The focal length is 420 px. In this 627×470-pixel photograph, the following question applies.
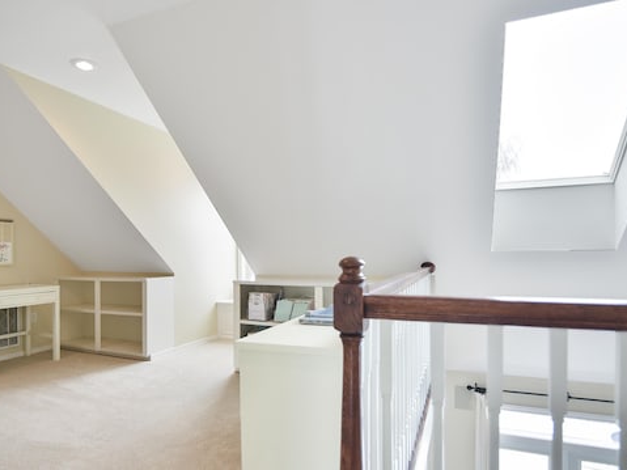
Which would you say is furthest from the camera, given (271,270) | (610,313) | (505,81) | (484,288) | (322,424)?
(271,270)

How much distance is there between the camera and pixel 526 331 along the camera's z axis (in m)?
3.11

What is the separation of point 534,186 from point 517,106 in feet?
1.78

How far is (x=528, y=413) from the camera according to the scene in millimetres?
3100

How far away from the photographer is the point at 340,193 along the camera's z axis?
2881mm

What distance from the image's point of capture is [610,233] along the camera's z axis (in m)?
2.75

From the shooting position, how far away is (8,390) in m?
2.89

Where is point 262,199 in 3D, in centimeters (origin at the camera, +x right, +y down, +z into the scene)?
(-38, -26, 307)

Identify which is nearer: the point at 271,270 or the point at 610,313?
the point at 610,313

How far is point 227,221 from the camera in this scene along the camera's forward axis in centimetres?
339

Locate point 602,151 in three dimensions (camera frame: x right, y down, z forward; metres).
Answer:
(1.75, -0.51, 2.73)

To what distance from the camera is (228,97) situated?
2.42 meters

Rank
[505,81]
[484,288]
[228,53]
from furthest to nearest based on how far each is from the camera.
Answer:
1. [484,288]
2. [505,81]
3. [228,53]

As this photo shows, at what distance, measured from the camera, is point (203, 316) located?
182 inches

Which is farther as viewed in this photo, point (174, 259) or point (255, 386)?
point (174, 259)

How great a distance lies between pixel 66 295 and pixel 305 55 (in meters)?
3.65

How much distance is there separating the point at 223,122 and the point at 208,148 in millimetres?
274

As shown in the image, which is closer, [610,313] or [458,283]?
[610,313]

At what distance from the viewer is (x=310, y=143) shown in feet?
8.47

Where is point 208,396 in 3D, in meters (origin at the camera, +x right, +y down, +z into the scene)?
(-0.74, 1.13, 2.92)

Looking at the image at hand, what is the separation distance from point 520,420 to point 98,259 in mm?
4068

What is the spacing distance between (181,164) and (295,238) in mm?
1742

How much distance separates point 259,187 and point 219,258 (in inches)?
82.3
